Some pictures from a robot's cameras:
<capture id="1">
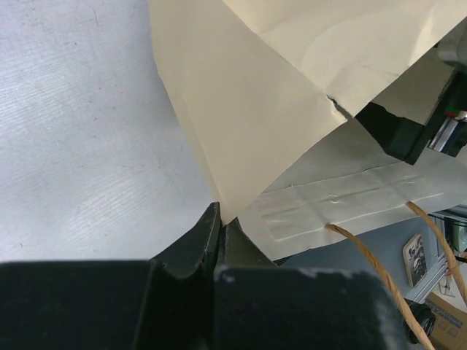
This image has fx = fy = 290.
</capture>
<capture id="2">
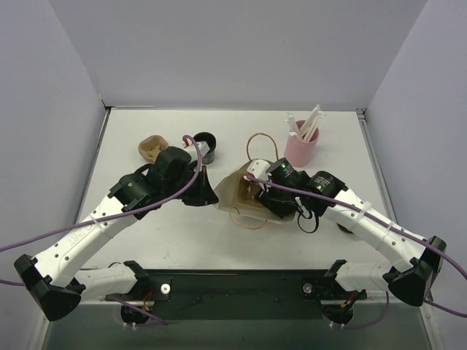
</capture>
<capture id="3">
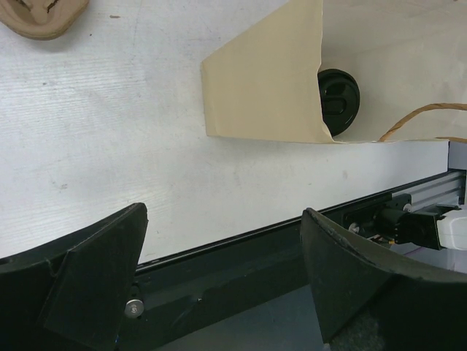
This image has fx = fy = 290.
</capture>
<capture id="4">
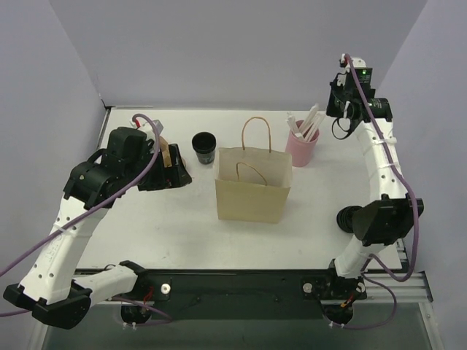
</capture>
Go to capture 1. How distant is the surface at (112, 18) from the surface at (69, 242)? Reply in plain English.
It comes to 10.1in.
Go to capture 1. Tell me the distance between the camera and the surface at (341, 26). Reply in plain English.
Looks like 3.8in.
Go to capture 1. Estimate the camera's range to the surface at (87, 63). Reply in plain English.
The depth is 12.2in.
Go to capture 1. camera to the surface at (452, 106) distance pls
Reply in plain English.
Close to 5.9in.
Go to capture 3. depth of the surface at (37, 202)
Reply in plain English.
Somewhere near 14.5in.
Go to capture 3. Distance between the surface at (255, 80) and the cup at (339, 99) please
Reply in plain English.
Somewhere around 6.1in.
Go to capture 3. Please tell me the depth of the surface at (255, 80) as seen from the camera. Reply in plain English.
It's roughly 10.8in from the lens.
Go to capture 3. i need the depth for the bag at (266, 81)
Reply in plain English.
The bag at (266, 81) sits about 10.1in away.
